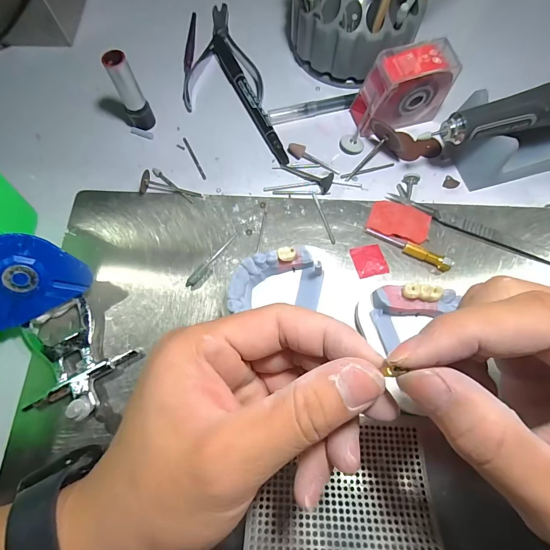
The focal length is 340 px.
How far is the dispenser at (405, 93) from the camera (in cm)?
26.0
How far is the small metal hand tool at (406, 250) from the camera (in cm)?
24.2
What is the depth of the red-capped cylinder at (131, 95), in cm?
25.7
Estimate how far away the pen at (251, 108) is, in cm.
28.6
